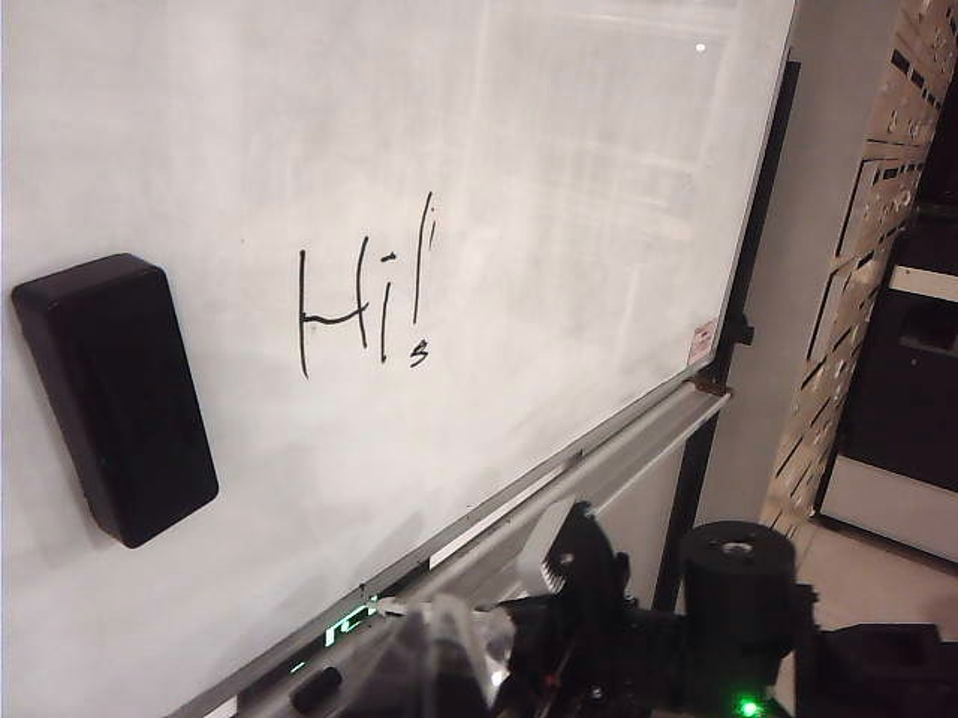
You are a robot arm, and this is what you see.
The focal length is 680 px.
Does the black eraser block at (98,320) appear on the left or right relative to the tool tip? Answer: Left.
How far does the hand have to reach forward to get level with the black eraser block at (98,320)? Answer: 17.1 cm.
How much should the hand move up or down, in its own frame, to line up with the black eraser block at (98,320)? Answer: 3.5 cm down.
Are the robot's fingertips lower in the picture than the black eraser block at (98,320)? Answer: Yes.
